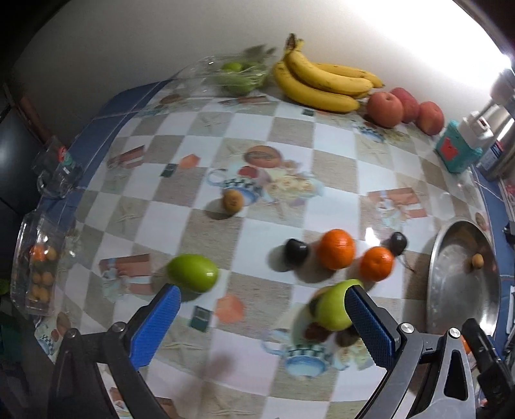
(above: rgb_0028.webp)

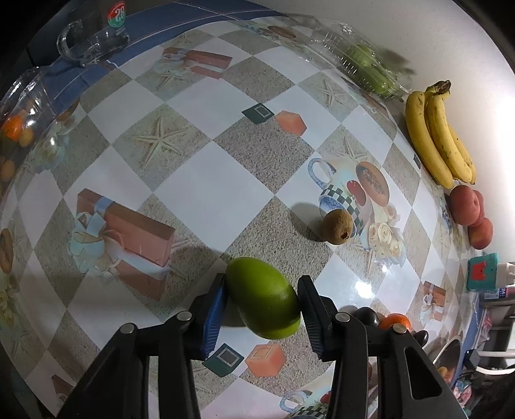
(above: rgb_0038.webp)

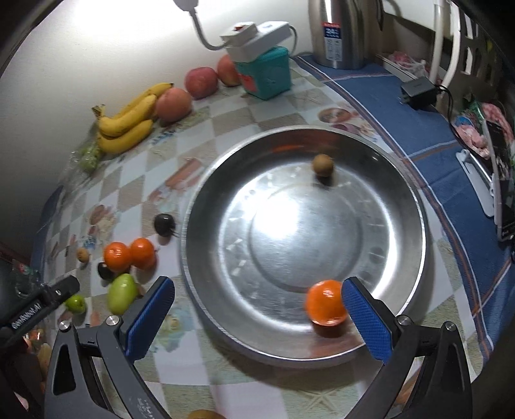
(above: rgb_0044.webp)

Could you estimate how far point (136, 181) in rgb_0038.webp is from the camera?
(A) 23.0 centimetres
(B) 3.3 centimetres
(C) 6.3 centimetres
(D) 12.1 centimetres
D
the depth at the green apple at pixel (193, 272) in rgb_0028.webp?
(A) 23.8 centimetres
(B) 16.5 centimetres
B
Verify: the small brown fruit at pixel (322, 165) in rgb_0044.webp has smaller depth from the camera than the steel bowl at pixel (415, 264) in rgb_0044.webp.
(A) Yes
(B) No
B
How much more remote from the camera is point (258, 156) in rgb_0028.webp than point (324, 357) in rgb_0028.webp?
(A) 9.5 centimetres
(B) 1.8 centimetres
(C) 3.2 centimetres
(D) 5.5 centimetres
A
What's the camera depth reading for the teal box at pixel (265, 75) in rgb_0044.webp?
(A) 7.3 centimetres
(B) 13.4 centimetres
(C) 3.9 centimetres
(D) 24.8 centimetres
D
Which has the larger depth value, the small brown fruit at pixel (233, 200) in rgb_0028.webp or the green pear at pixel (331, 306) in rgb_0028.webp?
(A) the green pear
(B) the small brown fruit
B
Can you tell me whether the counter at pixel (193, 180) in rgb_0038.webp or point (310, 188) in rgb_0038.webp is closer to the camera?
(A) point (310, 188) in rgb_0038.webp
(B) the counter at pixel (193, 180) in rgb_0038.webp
B
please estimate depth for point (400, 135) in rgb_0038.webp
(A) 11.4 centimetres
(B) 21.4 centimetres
B
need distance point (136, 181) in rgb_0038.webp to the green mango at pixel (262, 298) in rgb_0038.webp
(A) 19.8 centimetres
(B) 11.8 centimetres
B
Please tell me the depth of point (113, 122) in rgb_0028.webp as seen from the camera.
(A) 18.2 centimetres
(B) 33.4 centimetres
B
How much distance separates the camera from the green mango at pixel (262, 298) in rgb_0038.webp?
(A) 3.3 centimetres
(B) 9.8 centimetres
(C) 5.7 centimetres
B
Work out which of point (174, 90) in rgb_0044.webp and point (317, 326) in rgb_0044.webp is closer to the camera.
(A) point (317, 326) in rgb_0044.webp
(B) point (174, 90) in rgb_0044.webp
A
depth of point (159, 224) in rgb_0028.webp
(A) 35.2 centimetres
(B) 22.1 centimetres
B
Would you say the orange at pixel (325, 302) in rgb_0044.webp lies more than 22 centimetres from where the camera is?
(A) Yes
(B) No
B
